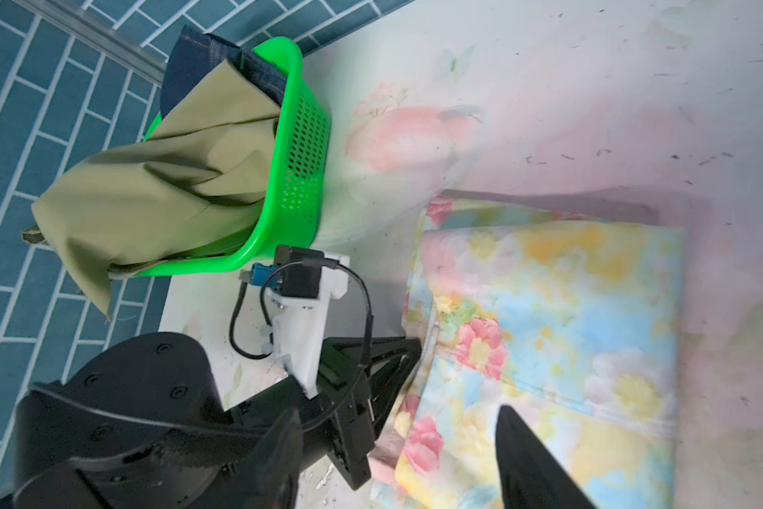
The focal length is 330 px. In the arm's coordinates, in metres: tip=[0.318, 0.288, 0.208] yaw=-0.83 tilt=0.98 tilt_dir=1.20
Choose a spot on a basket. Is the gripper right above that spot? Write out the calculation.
Basket: pixel (288, 221)
Going straight down, the gripper lands at: (528, 392)
Error right in the picture ≈ -0.222 m
Error up in the picture ≈ 0.157 m
Picture right, in the arm's axes = (cos(yaw), sin(yaw)) = (cos(-0.83), sin(-0.83)) = (0.675, -0.738)
Picture up, in the arm's axes = (-sin(yaw), cos(yaw)) = (0.738, 0.675)
Move = error right × picture right + error up × picture up = -0.222 × (0.675, -0.738) + 0.157 × (0.738, 0.675) = (-0.034, 0.270) m
Goal = tip + move = (0.318, 0.288) + (-0.034, 0.270) = (0.284, 0.558) m
Distance to move = √((-0.034)² + 0.270²) = 0.272 m
Lined up (within 0.02 m)? 0.272 ≥ 0.02, so no
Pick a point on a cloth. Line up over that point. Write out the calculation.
Cloth: pixel (166, 197)
Going straight down, the gripper lands at: (528, 392)
Error right in the picture ≈ -0.329 m
Error up in the picture ≈ 0.181 m
Picture right, in the arm's axes = (cos(yaw), sin(yaw)) = (cos(-0.83), sin(-0.83)) = (0.675, -0.738)
Picture up, in the arm's axes = (-sin(yaw), cos(yaw)) = (0.738, 0.675)
Move = error right × picture right + error up × picture up = -0.329 × (0.675, -0.738) + 0.181 × (0.738, 0.675) = (-0.088, 0.365) m
Goal = tip + move = (0.318, 0.288) + (-0.088, 0.365) = (0.230, 0.653) m
Distance to move = √((-0.088)² + 0.365²) = 0.375 m
Lined up already (within 0.02 m)? 0.375 ≥ 0.02, so no
